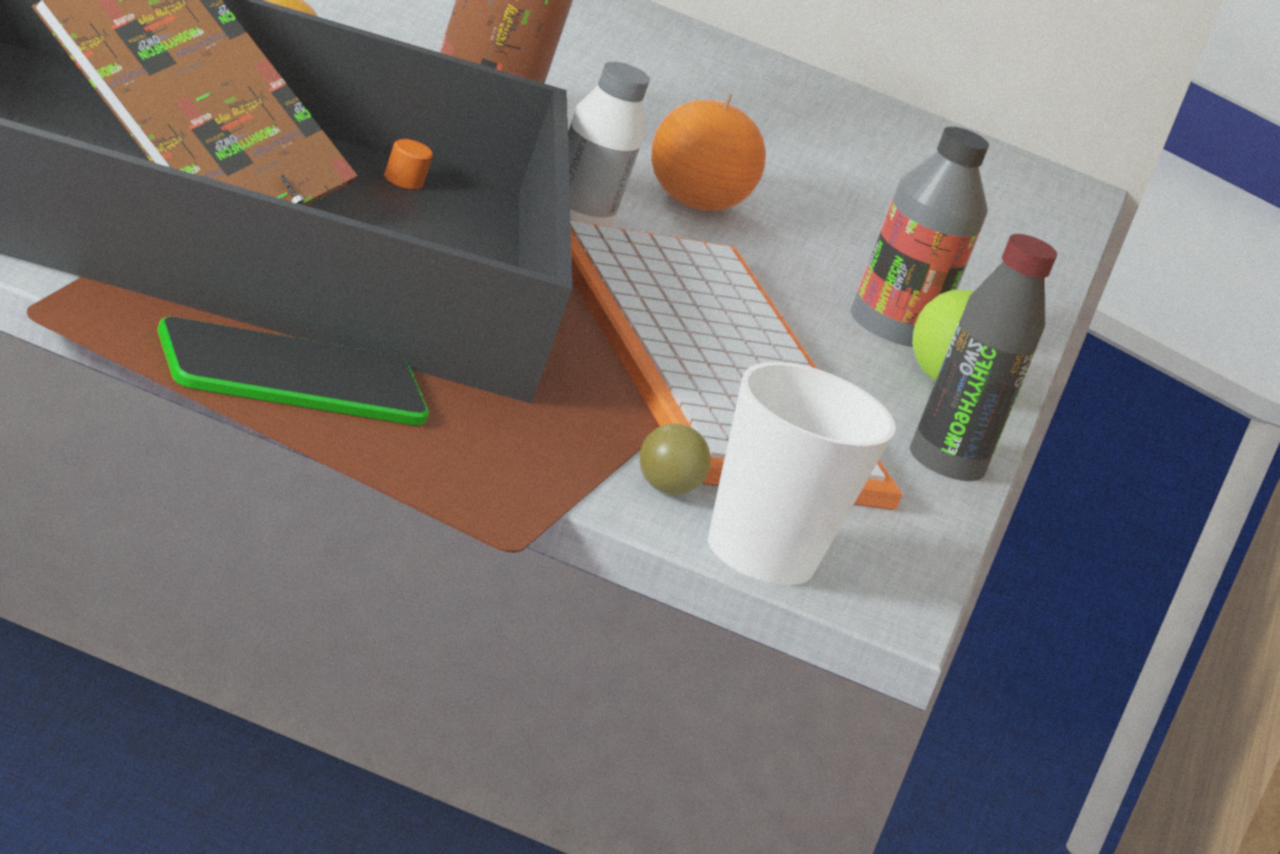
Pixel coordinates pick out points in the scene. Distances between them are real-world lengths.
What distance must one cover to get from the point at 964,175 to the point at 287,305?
47.7cm

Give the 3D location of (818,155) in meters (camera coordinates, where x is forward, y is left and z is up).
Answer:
(2.855, -0.122, 0.186)

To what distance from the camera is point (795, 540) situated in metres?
2.24

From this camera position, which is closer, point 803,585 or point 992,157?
point 803,585

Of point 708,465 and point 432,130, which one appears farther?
point 432,130

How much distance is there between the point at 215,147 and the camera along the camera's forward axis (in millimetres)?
2421

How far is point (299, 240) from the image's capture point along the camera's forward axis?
230.7 cm

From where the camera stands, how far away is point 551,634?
10.589ft

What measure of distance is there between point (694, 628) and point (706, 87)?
491 mm

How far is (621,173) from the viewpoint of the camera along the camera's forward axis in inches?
101.70

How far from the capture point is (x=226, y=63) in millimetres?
2464

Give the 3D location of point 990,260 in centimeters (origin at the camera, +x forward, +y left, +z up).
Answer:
(278.5, -23.5, 11.1)

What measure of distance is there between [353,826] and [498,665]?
16.8cm

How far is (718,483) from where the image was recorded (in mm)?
2339

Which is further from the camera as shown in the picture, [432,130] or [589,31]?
[589,31]

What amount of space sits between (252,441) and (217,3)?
2.582 ft

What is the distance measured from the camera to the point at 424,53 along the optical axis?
2571mm
